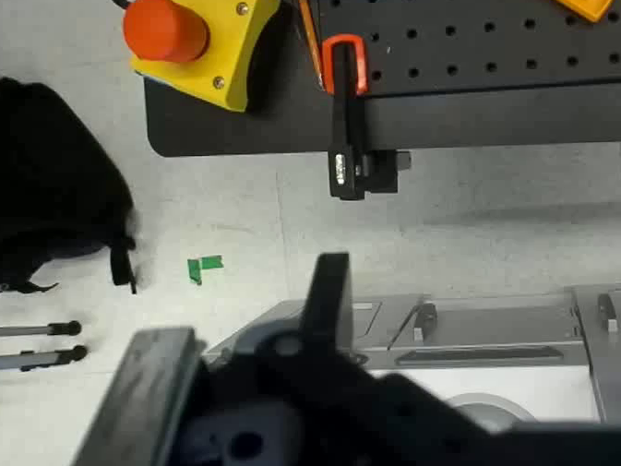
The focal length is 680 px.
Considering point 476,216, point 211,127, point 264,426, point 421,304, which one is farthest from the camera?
point 476,216

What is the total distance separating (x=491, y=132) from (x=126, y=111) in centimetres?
112.3

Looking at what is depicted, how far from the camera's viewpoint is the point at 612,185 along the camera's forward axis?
42.80 inches

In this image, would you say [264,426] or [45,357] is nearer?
[264,426]

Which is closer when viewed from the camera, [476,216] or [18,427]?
[476,216]

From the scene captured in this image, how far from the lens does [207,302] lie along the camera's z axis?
1394 mm

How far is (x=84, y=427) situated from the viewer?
1.60m

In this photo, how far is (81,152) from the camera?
4.677 ft

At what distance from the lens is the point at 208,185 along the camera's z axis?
1368 mm

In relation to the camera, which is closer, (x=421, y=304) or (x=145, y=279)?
(x=421, y=304)

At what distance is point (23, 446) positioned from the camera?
1.67 metres

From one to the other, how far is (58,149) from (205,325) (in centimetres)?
44.8

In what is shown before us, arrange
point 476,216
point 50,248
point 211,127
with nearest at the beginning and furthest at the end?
1. point 211,127
2. point 476,216
3. point 50,248

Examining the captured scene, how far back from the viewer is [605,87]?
15.78 inches

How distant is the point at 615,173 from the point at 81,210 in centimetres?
99.8

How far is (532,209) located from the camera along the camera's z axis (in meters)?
1.14

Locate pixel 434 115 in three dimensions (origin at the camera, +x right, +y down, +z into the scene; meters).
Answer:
(0.083, -0.079, 0.446)

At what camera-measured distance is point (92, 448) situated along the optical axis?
9.6 centimetres

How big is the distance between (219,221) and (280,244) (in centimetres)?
13.4

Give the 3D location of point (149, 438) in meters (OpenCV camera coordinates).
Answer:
(-0.021, 0.028, 0.097)

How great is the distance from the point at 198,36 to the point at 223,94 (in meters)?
0.04

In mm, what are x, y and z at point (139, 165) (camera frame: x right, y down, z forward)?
(-336, -137, 1425)

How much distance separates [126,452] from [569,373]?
0.68 m
